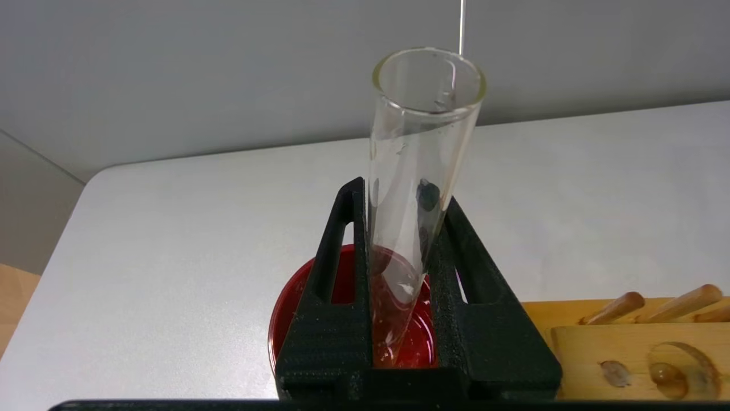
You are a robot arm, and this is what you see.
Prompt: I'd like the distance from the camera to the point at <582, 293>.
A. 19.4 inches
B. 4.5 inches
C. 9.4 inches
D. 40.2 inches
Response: C

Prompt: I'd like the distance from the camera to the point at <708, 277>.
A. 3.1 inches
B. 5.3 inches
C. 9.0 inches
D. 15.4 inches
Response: C

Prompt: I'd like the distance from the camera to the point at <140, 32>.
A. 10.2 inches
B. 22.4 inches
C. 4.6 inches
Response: A

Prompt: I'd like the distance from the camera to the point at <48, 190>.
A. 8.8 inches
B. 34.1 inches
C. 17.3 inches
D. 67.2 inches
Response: C

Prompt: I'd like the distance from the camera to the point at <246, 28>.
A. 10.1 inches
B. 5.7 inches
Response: A

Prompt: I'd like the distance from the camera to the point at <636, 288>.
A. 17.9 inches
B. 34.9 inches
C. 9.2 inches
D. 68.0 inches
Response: C

